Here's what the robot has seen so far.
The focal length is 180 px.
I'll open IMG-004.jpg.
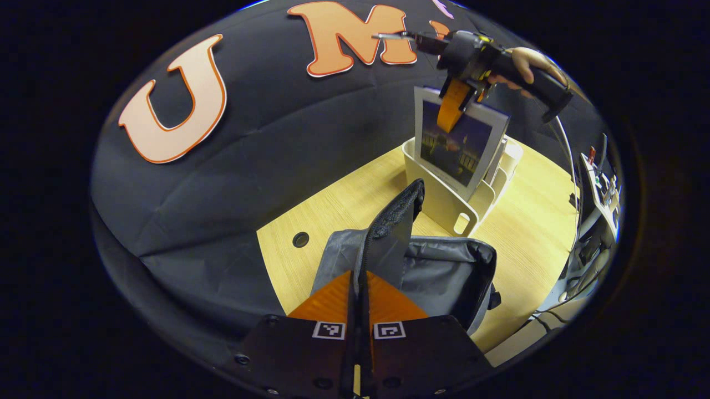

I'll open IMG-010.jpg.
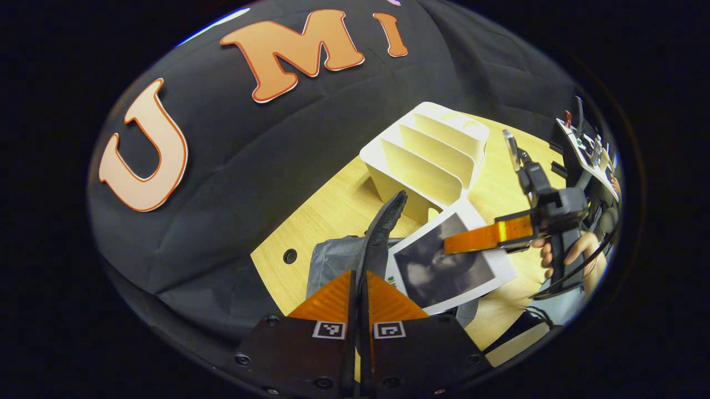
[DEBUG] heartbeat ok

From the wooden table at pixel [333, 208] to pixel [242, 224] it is 0.30 m.
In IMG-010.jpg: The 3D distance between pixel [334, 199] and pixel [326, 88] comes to 0.40 m.
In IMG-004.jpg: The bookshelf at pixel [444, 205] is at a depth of 0.37 m.
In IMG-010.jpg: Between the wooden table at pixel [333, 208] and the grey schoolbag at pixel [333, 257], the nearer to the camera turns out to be the grey schoolbag.
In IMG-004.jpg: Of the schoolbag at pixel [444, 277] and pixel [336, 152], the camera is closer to the schoolbag at pixel [444, 277].
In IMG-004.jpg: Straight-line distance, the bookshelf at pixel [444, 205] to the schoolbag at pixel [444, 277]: 0.19 m.
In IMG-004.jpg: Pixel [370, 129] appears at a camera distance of 0.52 m.
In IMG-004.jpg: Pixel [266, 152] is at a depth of 0.37 m.
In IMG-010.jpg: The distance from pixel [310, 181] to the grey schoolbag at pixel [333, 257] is 0.30 m.
